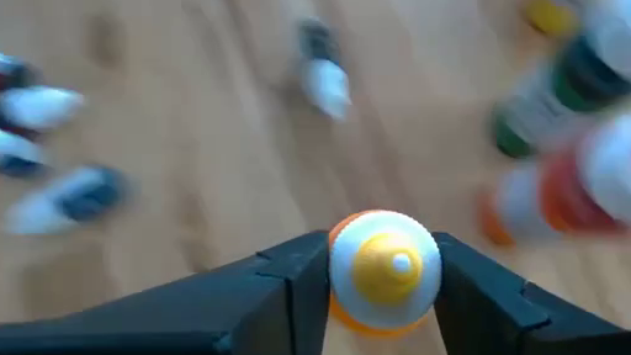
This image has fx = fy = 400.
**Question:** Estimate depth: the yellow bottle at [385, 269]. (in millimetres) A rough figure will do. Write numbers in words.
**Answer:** Eighty-six millimetres.

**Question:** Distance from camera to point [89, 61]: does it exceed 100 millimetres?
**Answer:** Yes.

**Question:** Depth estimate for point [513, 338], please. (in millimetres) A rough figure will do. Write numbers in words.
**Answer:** Fifty-nine millimetres.

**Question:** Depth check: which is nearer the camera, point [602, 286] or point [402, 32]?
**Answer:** Point [602, 286].

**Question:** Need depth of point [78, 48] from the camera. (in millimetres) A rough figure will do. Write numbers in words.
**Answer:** Two hundred twenty-one millimetres.

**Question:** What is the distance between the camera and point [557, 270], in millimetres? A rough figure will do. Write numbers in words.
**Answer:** One hundred eighty millimetres.

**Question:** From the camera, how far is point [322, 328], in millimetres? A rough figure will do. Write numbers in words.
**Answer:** Eighty-eight millimetres.

